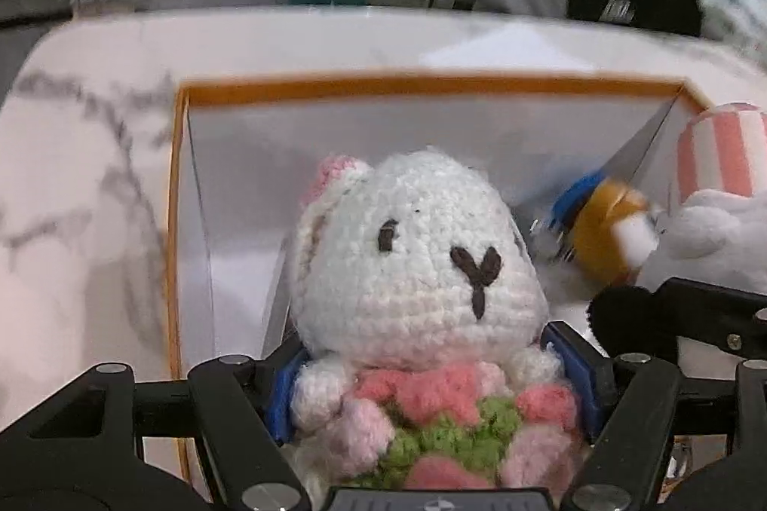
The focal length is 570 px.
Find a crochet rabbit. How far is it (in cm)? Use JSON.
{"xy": [419, 306], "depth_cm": 10.7}
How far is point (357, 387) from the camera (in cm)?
10.6
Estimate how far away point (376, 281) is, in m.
0.109
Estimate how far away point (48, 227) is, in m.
0.295
